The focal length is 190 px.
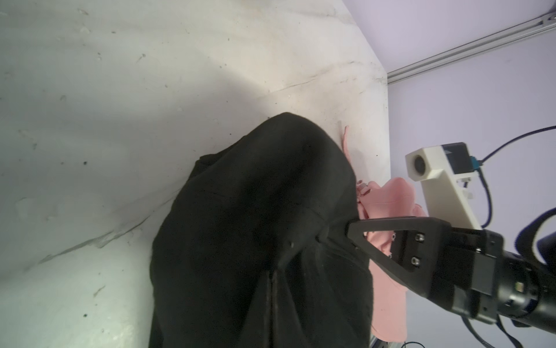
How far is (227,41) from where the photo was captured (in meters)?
0.208

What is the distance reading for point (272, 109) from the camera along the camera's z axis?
0.825 feet

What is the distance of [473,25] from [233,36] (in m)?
0.697

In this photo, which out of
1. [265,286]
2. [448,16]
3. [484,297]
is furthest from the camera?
[448,16]

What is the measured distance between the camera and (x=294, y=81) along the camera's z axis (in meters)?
0.291

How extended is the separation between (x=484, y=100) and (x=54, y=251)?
0.901 metres

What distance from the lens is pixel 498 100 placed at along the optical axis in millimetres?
547

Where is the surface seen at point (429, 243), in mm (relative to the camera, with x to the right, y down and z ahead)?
(148, 64, 185)

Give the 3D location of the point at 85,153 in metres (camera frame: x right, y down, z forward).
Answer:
(-0.120, -0.010, 0.123)

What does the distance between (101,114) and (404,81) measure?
87.7 cm

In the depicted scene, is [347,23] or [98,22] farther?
[347,23]

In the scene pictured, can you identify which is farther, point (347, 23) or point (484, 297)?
point (347, 23)

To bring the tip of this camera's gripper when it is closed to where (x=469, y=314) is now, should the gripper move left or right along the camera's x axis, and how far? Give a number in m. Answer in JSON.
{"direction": "right", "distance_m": 0.161}

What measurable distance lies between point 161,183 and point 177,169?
0.016 metres

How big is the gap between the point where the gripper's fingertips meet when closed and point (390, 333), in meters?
0.374

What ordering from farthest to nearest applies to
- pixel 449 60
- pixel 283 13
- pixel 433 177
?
pixel 449 60, pixel 283 13, pixel 433 177

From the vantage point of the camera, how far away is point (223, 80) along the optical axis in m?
0.201

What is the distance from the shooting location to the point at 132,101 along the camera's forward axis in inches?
5.65

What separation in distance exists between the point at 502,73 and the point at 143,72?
0.860 meters

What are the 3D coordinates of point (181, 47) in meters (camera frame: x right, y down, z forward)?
(-0.082, -0.102, 0.172)

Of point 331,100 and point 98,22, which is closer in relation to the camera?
point 98,22

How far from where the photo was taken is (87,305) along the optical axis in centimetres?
11.9

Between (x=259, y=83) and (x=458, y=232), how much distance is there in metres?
0.253

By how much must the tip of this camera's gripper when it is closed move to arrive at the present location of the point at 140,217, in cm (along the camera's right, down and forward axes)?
(-9.8, -1.9, 4.7)

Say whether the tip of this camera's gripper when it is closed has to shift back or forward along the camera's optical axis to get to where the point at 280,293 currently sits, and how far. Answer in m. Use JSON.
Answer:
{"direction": "back", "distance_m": 0.018}

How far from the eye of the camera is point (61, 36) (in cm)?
11.9

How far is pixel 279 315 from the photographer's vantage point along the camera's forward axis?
0.218 ft
